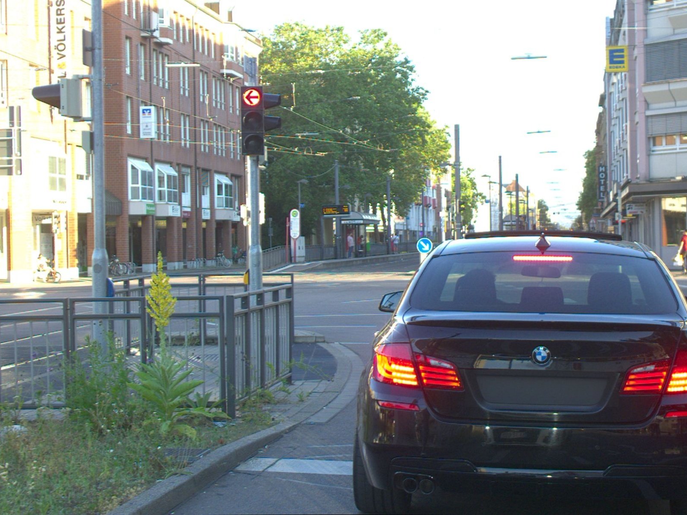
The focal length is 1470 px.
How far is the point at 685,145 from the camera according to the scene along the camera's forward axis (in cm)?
6230

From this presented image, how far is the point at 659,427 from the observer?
6.51 m

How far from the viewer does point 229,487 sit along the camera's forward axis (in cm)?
862

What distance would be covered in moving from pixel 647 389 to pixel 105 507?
2.89 meters

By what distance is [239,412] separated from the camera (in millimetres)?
11218

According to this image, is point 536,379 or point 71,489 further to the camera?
point 71,489

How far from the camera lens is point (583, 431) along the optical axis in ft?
21.2

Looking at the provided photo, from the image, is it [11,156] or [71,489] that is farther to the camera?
[11,156]

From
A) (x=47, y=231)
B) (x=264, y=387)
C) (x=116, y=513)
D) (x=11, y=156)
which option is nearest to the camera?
(x=116, y=513)

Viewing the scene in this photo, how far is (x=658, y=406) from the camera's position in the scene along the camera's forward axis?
6.59 metres

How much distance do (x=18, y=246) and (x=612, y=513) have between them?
67.6 m

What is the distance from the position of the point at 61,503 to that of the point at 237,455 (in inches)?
75.5

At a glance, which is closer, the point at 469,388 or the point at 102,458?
the point at 469,388

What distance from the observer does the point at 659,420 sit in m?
6.57

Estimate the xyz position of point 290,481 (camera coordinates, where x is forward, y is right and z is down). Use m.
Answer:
(8.94, -0.32, 1.35)

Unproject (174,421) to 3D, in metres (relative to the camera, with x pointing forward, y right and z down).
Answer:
(10.15, -1.17, 1.13)

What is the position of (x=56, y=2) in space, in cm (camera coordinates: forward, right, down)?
(6798, -1331, -1176)

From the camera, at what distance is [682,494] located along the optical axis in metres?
6.50

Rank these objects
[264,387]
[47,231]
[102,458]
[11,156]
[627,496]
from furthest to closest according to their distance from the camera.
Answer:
[47,231] → [11,156] → [264,387] → [102,458] → [627,496]

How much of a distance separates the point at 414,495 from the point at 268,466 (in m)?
2.85

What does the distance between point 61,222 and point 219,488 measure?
66.6 meters

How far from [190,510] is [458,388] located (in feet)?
6.01

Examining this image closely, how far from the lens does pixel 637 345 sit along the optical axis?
649cm
